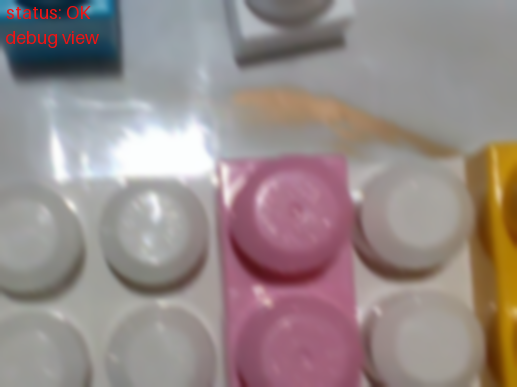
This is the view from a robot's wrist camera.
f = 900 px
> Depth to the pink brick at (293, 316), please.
208 mm
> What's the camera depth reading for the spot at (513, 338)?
221 mm
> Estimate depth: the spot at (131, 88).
259 mm
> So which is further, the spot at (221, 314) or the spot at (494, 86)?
the spot at (494, 86)
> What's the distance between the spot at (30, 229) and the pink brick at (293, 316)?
66 mm
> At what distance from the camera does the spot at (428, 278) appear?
238 mm
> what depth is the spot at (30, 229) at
212 mm
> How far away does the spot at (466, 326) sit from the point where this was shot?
223 mm
